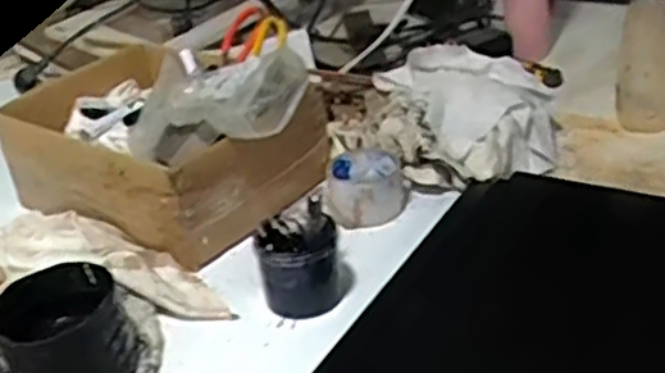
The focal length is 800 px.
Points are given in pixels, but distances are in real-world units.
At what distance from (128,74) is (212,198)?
0.403 m

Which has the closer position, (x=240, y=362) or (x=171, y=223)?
(x=240, y=362)

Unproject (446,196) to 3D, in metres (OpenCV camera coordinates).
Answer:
(0.138, 0.012, 0.965)

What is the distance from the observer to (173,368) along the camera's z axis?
0.750 metres

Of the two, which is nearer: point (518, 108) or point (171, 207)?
point (171, 207)

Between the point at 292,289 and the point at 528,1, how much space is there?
0.825 metres

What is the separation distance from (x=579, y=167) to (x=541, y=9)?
462 mm

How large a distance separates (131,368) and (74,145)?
28.9cm

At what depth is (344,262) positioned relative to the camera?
83.1 cm

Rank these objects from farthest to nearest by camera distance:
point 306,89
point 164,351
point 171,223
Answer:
point 306,89
point 171,223
point 164,351

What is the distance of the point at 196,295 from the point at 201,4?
786mm

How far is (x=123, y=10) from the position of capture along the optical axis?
142.7 centimetres

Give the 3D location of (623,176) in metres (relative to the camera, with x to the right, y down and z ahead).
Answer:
(0.354, -0.012, 0.965)

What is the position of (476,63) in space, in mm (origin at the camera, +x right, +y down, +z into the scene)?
(190, -162, 1054)

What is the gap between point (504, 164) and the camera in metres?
0.972

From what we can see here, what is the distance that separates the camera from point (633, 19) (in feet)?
3.541

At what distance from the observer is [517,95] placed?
1006 mm

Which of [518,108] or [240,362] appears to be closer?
[240,362]

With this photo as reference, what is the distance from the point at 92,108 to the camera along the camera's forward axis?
1046 mm

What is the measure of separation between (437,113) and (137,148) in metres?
0.372

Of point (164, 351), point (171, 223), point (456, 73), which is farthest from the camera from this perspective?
point (456, 73)

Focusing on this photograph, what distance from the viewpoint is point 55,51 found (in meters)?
1.404

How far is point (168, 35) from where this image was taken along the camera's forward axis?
4.496 ft
